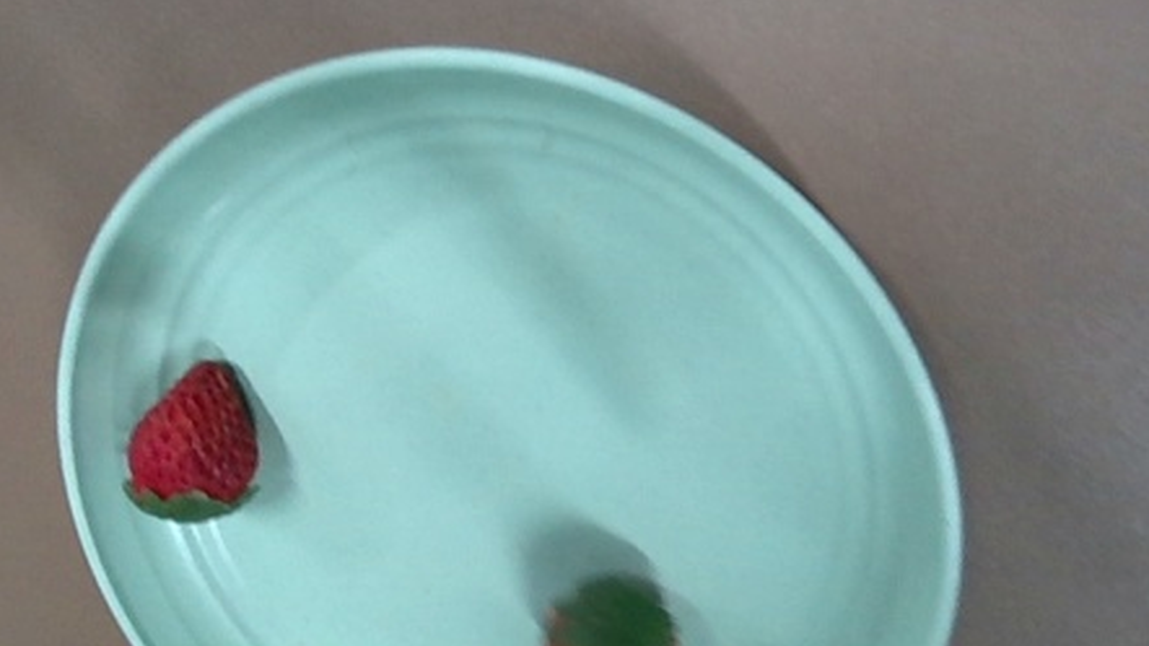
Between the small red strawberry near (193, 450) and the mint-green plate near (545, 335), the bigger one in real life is the mint-green plate.
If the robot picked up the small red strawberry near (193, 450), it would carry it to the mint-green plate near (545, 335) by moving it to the right in the frame.
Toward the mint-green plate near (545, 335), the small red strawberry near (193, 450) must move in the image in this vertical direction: up.
